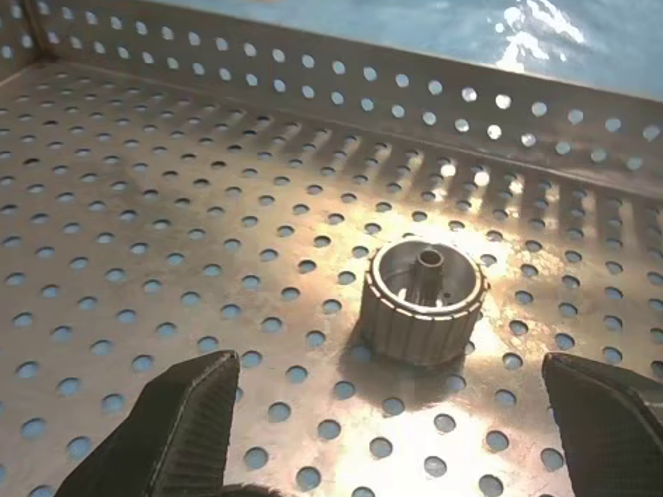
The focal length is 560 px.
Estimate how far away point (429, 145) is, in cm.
25.3
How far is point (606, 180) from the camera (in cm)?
23.4
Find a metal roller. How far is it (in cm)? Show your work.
Position in the image: (426, 288)
Edge pixels: (402, 359), (437, 243)
Span in the image = √((437 − 402)² + (359 − 243)²) = 121 px
True span ≈ 3.8 cm
Depth = focal length × true span / span in the image = 560 × 3.8 / 121 = 17.6 cm
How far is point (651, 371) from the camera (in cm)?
16.8
